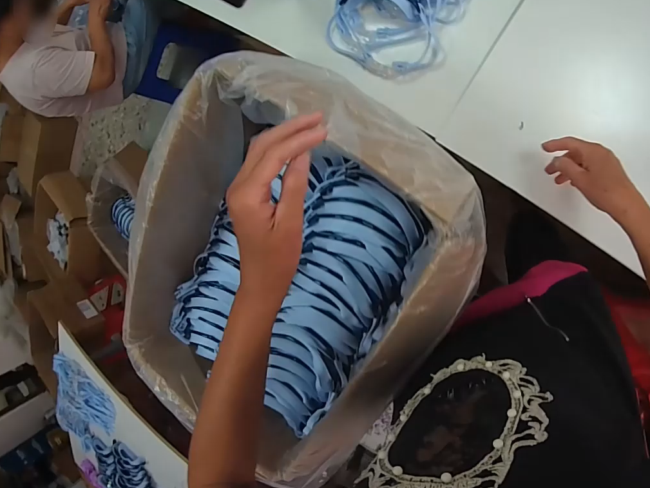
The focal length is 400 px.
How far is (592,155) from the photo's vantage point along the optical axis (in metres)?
0.394

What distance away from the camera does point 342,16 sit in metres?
0.629

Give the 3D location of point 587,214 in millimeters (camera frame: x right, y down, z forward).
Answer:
(414, -42, 533)

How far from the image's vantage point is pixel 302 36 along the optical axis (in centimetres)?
68.6

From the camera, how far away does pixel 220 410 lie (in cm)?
36.6

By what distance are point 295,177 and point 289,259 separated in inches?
2.69

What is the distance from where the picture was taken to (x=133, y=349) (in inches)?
26.72

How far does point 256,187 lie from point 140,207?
339 millimetres

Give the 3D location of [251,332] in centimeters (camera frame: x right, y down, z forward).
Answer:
(-7.1, 8.0, 35.9)

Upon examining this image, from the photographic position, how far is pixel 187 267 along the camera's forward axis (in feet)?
2.352

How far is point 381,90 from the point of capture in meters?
0.641

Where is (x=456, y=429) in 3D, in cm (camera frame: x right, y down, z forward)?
(10.5, 16.6, 31.0)

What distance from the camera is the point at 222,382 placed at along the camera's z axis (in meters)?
0.369

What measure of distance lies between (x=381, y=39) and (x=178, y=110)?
366 millimetres

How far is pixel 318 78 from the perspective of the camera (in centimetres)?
45.1

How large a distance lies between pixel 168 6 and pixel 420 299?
5.045ft

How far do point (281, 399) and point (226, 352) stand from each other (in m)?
0.331
